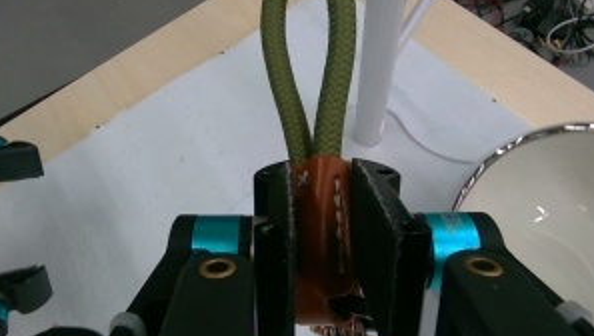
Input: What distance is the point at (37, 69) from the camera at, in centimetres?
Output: 130.4
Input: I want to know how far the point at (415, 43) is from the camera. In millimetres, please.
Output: 387
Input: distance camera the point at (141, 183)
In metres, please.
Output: 0.337
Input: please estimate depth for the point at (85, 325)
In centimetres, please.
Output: 28.6
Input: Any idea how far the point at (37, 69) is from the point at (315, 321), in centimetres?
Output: 148.7
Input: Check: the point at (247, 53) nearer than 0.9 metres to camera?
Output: Yes.
